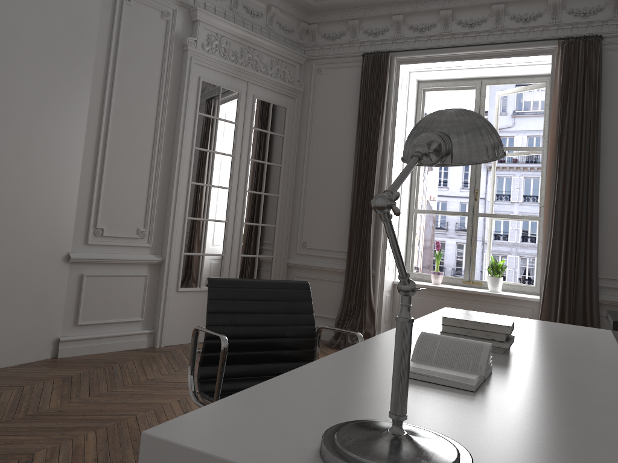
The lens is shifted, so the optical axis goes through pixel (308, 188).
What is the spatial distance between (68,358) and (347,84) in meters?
3.85

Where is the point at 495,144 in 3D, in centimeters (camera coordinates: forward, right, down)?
(111, 39, -9)

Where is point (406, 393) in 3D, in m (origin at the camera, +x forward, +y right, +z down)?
(0.96, 0.17, 0.37)

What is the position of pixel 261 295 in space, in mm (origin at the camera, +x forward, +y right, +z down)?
(2237, -199, 451)

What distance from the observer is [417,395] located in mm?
1364

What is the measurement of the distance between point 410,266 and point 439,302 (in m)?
0.62

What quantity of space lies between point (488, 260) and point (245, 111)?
325cm

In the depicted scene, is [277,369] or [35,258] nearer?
[277,369]

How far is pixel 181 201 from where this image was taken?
4.94 metres

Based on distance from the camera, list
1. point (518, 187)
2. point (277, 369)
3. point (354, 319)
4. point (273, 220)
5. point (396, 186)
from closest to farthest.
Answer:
point (396, 186) → point (277, 369) → point (354, 319) → point (273, 220) → point (518, 187)

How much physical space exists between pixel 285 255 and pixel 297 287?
11.9ft

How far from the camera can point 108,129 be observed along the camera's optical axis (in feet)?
14.6

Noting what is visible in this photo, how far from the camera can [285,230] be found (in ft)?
19.5

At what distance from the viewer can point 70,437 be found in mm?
2701

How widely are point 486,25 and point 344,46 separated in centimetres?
153

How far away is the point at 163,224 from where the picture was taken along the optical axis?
4858 mm

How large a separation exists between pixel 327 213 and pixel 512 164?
159 inches

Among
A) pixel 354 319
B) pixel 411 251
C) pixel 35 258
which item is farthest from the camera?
pixel 411 251

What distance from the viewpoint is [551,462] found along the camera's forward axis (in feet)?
3.31

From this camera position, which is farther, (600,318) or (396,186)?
(600,318)

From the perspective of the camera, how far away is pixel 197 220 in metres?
5.07

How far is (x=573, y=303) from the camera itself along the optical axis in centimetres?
464
